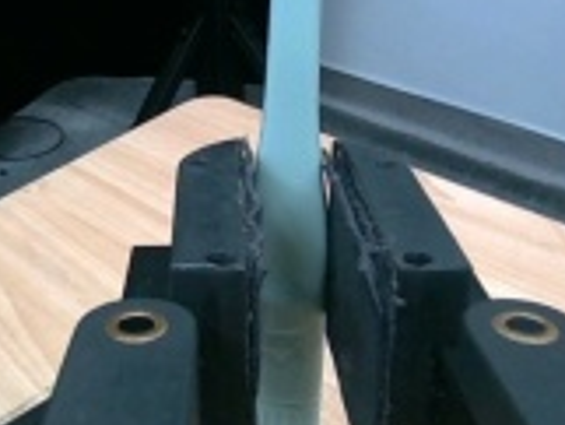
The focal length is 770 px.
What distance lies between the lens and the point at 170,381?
64 millimetres

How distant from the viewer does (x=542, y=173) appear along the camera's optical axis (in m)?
1.54

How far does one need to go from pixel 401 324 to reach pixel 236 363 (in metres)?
0.02

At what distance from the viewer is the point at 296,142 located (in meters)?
0.10

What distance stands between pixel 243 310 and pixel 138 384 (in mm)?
17

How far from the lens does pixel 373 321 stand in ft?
0.27

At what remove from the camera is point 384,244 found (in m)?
0.08

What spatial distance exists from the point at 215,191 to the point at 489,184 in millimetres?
1480

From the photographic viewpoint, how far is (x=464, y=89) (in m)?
1.59

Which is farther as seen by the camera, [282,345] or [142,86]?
[142,86]

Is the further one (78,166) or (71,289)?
(78,166)

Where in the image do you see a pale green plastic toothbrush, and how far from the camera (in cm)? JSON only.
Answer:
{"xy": [289, 54], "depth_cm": 10.4}

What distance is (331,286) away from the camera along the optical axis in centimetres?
10.0

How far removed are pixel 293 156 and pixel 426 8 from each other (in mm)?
1539

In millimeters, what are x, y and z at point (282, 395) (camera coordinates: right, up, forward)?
(0, -25, 109)

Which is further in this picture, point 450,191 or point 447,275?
point 450,191

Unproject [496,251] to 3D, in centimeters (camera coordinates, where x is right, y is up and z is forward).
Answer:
(11.5, -2.0, 42.6)

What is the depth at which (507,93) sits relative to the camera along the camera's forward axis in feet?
5.07
